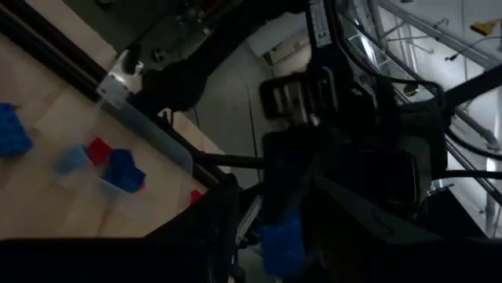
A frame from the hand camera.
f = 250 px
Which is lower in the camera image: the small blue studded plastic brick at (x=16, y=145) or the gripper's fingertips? The gripper's fingertips
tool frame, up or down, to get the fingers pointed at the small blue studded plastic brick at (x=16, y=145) Down
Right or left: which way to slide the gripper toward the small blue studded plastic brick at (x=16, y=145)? Left
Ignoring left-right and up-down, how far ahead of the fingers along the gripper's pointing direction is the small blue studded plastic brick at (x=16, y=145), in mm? 186mm
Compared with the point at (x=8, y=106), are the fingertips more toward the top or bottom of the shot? Bottom
